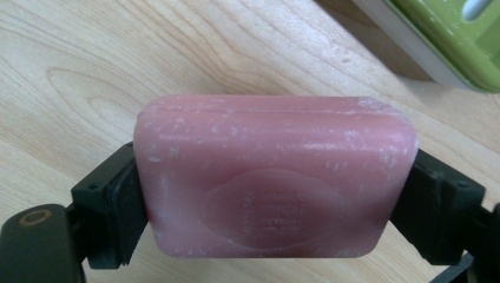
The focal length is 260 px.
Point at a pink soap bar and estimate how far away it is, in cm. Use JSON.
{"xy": [272, 172], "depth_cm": 6.3}
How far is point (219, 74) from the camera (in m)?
0.128
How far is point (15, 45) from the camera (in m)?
0.118
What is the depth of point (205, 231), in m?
0.074
